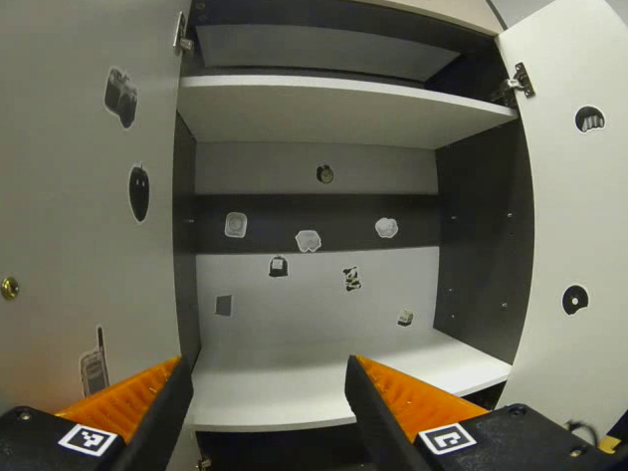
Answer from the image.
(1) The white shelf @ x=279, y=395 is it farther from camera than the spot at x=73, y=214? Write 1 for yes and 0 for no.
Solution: 1
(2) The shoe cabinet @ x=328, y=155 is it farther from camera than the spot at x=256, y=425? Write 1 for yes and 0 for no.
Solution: 1
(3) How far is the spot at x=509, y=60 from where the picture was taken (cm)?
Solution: It's 35.8 centimeters away.
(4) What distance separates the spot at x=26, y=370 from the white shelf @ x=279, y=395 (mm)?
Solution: 368 millimeters
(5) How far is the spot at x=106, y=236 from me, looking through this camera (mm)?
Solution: About 136 millimeters from the camera.
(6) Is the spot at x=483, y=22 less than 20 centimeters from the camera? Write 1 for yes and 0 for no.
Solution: 0
